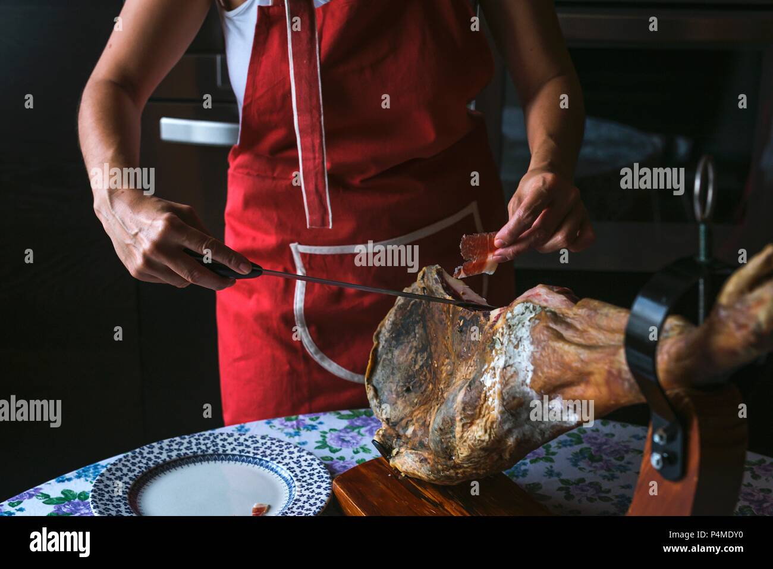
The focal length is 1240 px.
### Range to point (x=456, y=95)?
1.63 meters.

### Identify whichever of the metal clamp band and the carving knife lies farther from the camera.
The carving knife.

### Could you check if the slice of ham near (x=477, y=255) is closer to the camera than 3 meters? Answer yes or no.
Yes.

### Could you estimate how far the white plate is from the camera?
1.36 meters.

